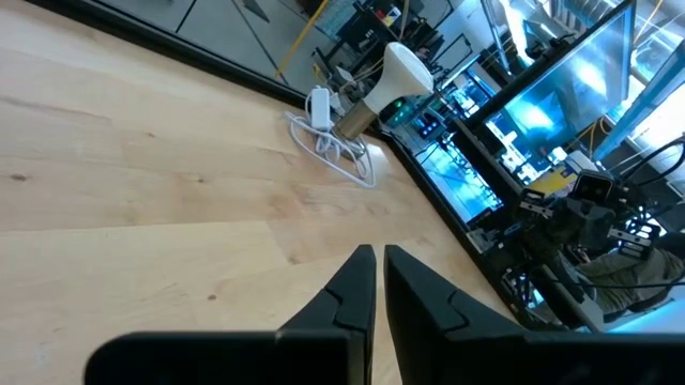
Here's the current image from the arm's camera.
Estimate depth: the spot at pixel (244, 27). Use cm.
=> ~337.0 cm
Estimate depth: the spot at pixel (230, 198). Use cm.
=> ~29.4 cm
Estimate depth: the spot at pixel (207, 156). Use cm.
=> ~30.8 cm
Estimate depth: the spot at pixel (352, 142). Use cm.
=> ~58.2 cm
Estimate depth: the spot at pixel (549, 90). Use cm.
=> ~109.6 cm
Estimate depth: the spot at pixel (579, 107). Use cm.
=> ~129.4 cm
